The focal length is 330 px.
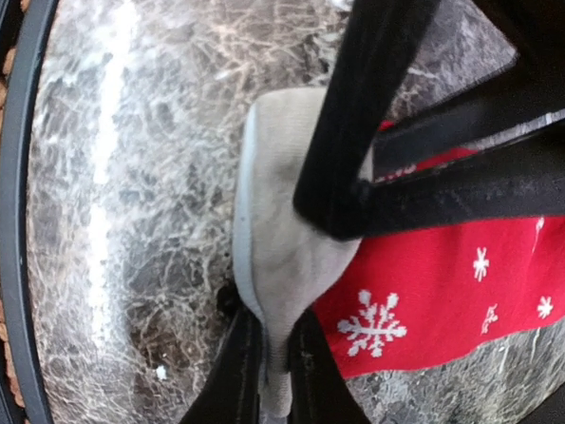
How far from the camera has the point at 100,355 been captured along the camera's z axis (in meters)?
0.082

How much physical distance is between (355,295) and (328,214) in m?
0.040

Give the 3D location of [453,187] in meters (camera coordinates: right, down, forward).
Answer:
(0.029, -0.004, 0.051)

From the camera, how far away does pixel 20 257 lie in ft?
0.236

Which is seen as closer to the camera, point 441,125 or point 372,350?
point 441,125

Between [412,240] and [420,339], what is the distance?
0.129 ft

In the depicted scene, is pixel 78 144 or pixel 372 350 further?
pixel 372 350

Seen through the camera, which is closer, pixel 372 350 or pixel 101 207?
pixel 101 207

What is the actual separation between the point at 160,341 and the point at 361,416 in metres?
0.065

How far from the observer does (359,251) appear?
0.092 meters

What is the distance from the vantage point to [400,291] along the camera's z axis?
0.097 metres

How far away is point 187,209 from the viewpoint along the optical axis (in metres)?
0.084

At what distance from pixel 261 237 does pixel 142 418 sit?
3.07 inches

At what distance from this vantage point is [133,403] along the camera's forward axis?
0.087 m

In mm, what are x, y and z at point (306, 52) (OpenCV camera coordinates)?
(7, -45, 86)

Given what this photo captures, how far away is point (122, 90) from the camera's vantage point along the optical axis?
0.074 meters

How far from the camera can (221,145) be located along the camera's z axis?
8.3 centimetres

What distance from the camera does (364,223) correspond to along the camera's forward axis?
0.201 feet

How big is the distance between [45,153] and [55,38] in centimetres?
3.3

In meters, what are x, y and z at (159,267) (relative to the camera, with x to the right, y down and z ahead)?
(-0.034, 0.015, 0.084)

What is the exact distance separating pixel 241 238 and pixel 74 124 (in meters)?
0.054
